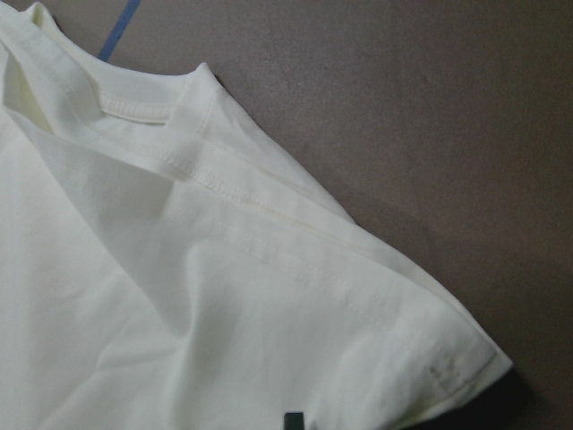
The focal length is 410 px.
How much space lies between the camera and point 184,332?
191 mm

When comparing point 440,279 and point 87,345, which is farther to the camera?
point 87,345

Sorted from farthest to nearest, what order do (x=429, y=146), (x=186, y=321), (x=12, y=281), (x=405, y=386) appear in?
(x=12, y=281) > (x=186, y=321) > (x=429, y=146) > (x=405, y=386)

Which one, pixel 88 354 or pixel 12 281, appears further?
pixel 12 281

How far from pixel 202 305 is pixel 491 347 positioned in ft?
0.39

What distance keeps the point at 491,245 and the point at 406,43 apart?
0.09 metres

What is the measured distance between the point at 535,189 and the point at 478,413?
0.08 meters

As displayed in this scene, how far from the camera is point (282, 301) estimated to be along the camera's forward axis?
176mm

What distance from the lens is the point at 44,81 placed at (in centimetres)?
24.9

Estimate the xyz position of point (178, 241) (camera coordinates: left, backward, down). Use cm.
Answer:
(5.3, -20.1, 1.4)

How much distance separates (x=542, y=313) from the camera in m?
0.14

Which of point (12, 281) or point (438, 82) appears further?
point (12, 281)

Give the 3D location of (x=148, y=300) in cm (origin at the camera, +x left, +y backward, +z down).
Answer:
(6.9, -20.5, 4.3)

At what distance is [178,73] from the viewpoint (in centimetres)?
23.3

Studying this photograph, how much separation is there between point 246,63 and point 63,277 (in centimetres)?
15.3

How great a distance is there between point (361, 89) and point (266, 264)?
89 mm

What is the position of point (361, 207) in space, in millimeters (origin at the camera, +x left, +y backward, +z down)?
(-31, -175, -3)

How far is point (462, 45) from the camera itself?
0.560 feet

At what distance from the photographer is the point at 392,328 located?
0.15m

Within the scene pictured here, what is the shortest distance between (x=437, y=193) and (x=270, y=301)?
82mm

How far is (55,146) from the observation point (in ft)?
0.66

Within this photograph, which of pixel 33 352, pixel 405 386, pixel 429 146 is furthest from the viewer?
pixel 33 352

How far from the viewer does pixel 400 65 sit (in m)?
0.18
